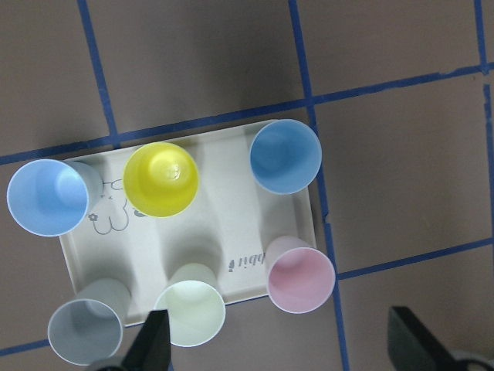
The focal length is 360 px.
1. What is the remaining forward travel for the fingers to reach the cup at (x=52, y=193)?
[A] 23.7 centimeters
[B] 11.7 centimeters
A
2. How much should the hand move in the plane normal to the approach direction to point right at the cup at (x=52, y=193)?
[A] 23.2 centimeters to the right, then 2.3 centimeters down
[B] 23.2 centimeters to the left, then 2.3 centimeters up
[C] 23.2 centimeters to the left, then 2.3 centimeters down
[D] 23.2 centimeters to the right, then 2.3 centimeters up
B
